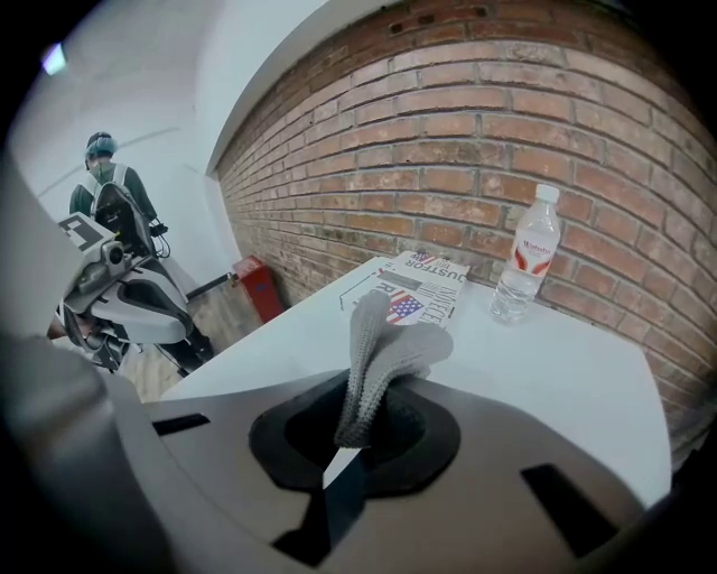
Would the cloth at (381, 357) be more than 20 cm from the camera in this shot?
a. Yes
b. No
b. No
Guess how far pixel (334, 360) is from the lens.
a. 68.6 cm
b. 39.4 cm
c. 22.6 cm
c. 22.6 cm
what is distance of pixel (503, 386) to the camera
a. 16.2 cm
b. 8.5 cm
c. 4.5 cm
a. 16.2 cm
